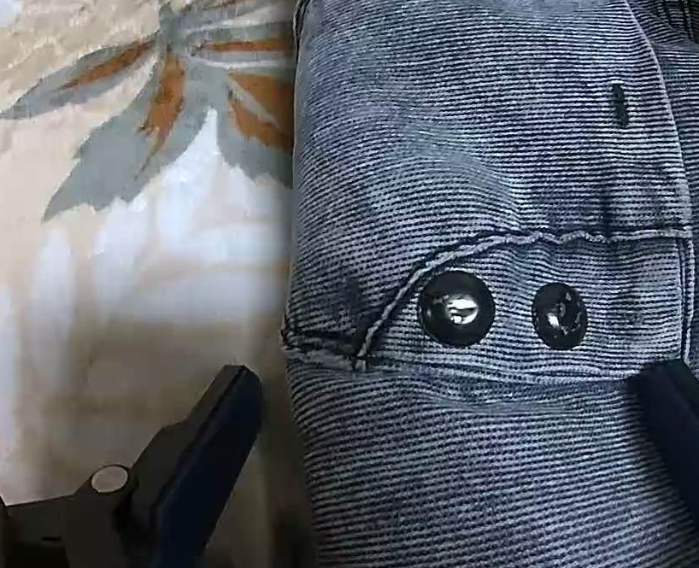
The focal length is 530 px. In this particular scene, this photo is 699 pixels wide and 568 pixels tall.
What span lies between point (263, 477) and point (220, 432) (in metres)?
0.029

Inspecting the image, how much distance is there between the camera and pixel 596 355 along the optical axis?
0.309 ft

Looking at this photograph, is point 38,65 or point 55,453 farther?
point 38,65

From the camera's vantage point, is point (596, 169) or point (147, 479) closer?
point (147, 479)

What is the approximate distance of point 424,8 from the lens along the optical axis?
0.381 feet

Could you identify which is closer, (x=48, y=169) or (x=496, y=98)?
(x=496, y=98)

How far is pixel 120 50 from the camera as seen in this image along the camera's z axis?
7.32 inches

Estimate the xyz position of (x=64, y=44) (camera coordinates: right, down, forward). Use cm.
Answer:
(-13.1, -9.8, 19.0)

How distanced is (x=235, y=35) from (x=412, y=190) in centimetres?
13.5

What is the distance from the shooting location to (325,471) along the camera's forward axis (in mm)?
95

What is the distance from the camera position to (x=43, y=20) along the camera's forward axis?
0.200 meters

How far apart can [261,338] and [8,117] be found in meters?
0.143

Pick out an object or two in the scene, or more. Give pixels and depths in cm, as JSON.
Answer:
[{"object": "leaf-print blanket", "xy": [20, 85], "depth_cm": 17.9}, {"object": "folded grey denim pants", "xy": [534, 187], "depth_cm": 10.0}]

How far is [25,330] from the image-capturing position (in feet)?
0.427

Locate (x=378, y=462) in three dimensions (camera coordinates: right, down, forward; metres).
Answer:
(0.004, 0.031, 0.088)

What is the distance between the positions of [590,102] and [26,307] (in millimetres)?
161

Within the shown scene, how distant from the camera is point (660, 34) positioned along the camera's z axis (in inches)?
4.86

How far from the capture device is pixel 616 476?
0.083 m
